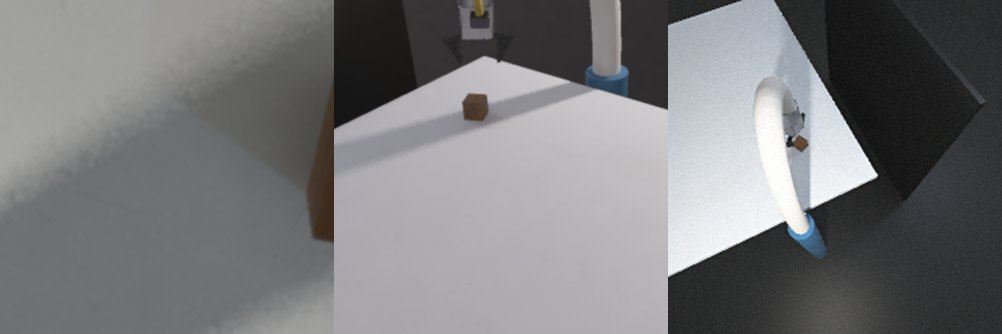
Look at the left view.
The picture puts pixel 42,332 at a depth of 23.2 centimetres.
The camera is separated from pixel 32,297 by 22.9 centimetres.
From pixel 9,272 to pixel 92,143 it is 5.2 centimetres.
Pixel 92,143 has a depth from the camera of 21.2 centimetres.
Looking through the camera, pixel 9,272 is about 22.8 centimetres away.
Measured point to point, pixel 32,297 and pixel 218,59 are 9.9 centimetres apart.
